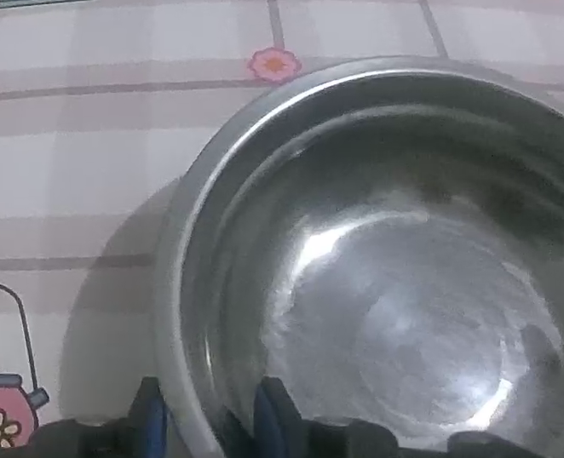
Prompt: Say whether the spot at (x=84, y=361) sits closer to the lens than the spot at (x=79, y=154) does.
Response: yep

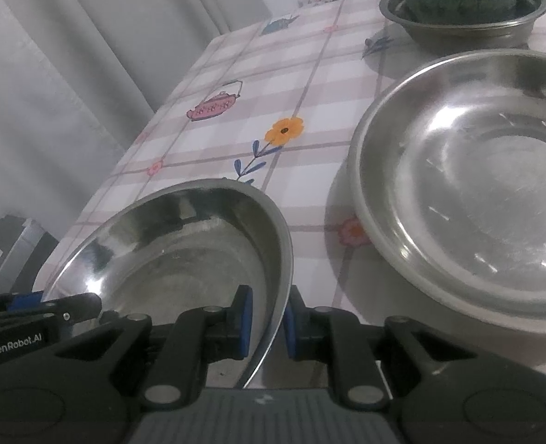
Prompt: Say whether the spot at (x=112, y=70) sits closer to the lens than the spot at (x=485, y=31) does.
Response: nope

